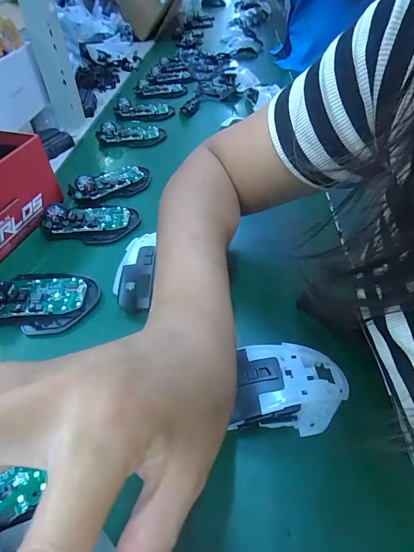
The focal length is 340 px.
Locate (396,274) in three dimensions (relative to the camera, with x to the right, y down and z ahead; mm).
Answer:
(129, -1, 226)

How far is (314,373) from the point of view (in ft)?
0.828

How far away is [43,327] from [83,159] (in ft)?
1.193

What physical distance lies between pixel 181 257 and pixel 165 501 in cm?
14.1

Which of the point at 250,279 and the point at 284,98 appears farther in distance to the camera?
the point at 250,279

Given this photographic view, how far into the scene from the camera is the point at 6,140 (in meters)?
0.421

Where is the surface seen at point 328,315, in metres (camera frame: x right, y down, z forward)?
(0.110, 0.036, 0.303)

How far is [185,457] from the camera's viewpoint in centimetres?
12.7

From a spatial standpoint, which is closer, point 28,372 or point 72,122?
point 28,372

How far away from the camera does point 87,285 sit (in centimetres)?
34.6

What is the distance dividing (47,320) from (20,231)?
143 mm

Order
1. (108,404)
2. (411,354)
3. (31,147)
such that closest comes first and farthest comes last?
1. (108,404)
2. (411,354)
3. (31,147)

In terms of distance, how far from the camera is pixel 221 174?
0.971 ft

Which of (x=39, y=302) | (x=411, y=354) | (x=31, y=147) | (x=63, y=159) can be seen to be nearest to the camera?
(x=411, y=354)

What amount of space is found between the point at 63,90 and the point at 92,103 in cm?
12.1

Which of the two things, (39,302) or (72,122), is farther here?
(72,122)

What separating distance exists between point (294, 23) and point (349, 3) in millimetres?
137

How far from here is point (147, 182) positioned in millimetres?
487

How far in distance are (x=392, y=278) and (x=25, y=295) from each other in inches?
12.64

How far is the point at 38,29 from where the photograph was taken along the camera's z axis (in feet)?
1.740

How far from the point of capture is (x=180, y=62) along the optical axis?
88.0 cm

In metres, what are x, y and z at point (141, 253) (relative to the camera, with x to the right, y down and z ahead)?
(-0.066, -0.022, 0.336)

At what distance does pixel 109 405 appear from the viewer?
0.363ft
